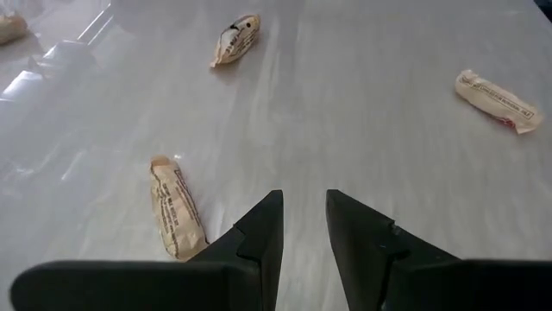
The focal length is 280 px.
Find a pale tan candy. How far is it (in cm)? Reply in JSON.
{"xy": [238, 35], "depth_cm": 27.5}
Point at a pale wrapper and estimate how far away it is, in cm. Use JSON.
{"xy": [15, 22], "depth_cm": 27.2}
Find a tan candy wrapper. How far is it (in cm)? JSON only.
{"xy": [493, 99], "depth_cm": 24.5}
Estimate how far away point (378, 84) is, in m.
0.277
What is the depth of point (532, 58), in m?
0.319
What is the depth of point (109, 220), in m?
0.181
